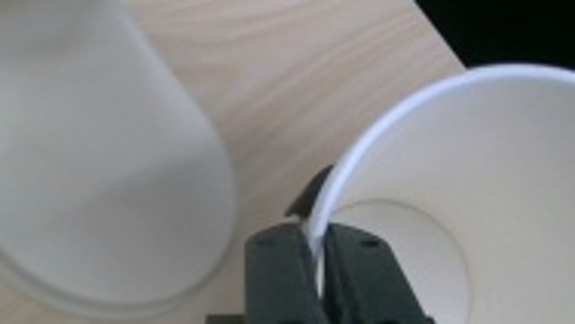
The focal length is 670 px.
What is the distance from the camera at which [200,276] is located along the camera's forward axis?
0.728 feet

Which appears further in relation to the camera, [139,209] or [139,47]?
[139,47]

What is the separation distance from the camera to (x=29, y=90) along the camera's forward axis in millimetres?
214

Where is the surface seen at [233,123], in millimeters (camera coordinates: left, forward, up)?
(23, 282, 16)

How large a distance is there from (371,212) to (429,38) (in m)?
0.261

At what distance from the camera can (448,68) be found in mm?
427

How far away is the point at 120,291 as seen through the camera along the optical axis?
0.654ft

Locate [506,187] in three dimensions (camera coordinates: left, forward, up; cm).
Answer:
(-5.8, 18.2, -0.7)

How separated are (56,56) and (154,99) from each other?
0.038 m

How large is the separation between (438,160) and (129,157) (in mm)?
105

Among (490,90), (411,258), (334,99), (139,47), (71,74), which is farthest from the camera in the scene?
(334,99)

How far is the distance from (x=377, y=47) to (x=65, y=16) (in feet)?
0.653

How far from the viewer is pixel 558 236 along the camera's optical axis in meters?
0.180

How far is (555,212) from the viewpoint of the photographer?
0.584ft

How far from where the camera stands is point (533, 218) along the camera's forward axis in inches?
7.22

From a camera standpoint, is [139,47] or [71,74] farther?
[139,47]

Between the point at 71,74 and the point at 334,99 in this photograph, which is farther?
the point at 334,99

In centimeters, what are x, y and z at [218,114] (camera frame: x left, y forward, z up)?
(2.9, 27.9, 1.9)

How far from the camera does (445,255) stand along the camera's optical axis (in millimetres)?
204

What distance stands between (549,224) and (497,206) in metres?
0.014

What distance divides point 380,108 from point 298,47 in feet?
0.182

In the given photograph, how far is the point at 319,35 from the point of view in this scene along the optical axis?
1.174 feet

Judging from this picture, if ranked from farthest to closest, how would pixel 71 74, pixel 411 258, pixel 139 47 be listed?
1. pixel 139 47
2. pixel 71 74
3. pixel 411 258
